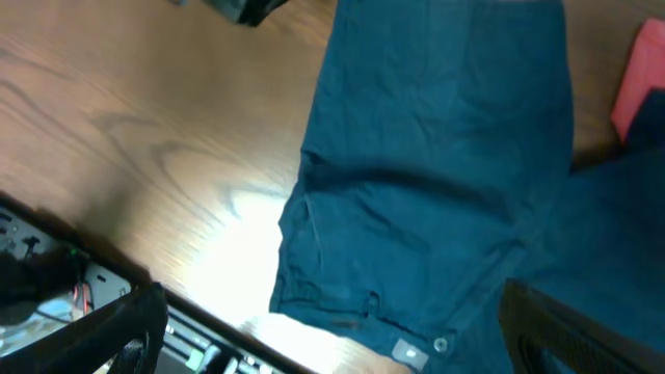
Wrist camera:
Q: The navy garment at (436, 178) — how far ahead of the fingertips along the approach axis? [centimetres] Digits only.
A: 29.3
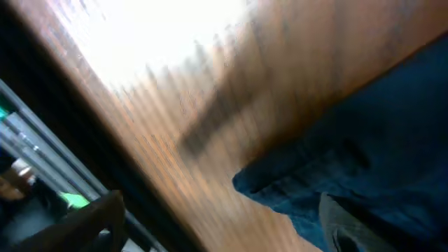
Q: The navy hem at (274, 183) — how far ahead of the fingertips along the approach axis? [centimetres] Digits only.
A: 0.6
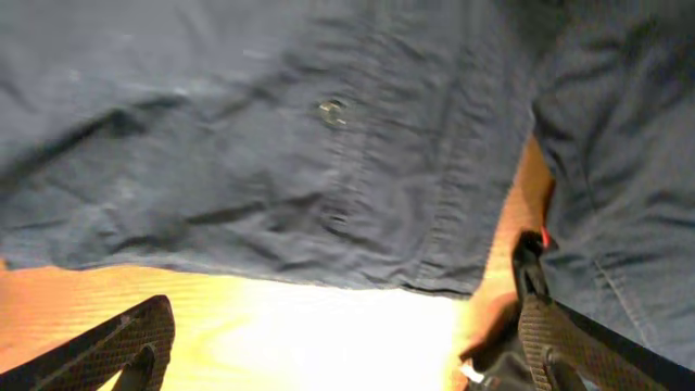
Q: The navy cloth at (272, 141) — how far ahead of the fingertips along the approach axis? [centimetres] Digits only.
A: 15.7
